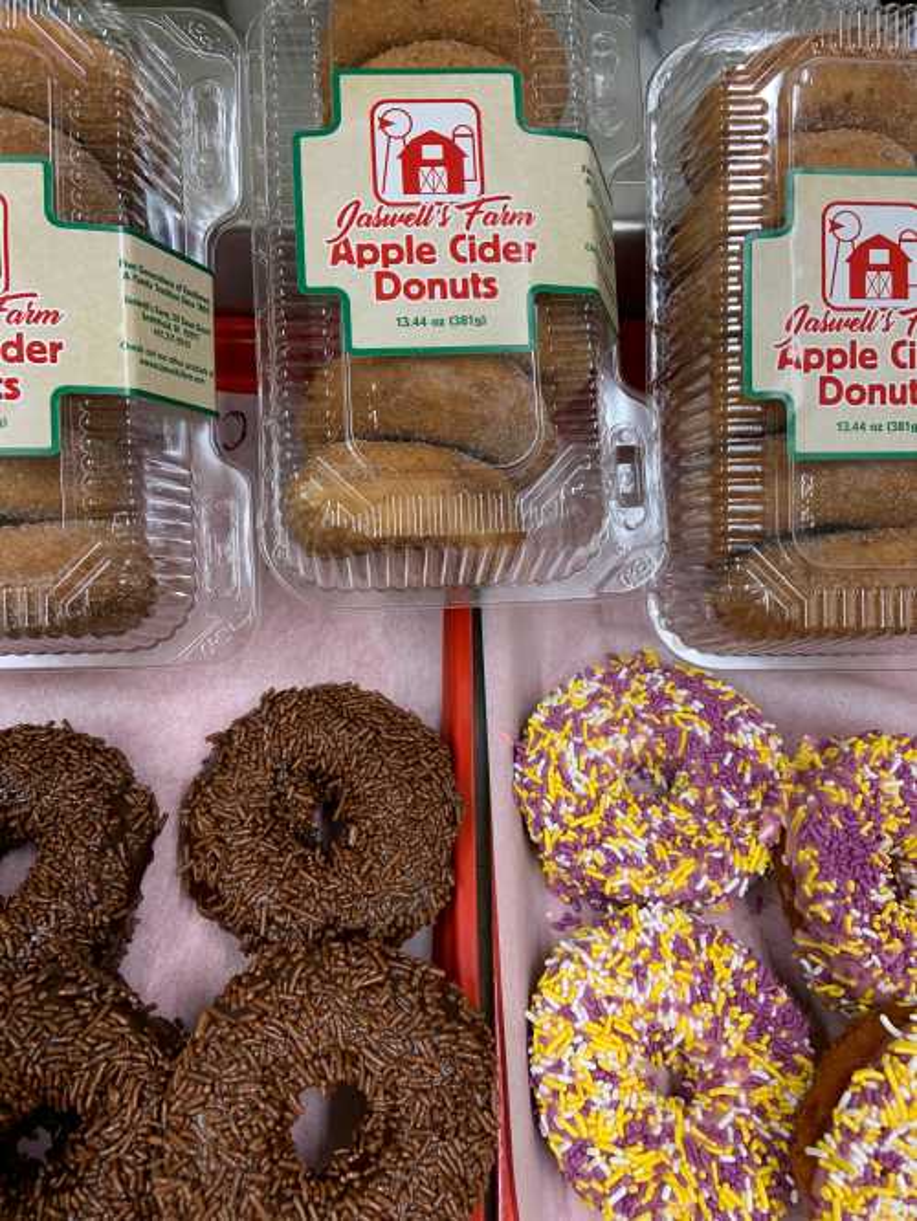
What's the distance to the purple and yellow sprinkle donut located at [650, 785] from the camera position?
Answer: 519 mm
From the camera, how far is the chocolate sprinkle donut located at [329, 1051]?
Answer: 459 mm
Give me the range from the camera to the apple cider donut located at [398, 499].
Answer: 450 mm
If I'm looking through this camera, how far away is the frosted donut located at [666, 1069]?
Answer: 508 mm
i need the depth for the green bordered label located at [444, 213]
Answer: 455 mm
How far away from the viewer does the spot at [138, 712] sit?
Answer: 522 mm
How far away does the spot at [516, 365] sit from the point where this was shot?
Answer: 459 mm
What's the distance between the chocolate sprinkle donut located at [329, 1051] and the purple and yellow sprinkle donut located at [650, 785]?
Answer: 136 mm
